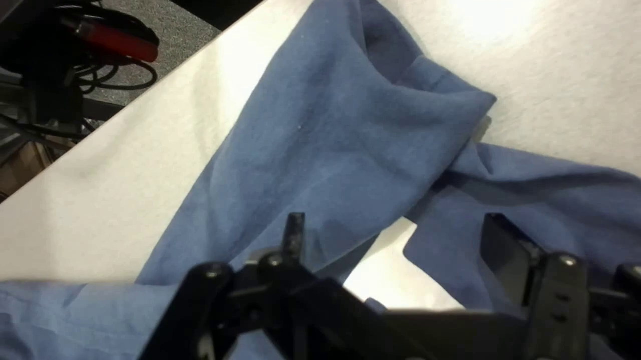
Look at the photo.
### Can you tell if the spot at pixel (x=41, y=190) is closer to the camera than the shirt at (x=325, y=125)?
no

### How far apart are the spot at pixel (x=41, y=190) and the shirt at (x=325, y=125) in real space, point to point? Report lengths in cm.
approx 26 cm

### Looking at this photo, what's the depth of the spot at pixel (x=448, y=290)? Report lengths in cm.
Maybe 18 cm.

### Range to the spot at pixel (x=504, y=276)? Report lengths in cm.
14 cm from the camera.

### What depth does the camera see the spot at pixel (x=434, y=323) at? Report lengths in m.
About 0.09 m from the camera.

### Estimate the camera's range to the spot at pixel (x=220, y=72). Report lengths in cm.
The camera is 24 cm from the spot at pixel (x=220, y=72).

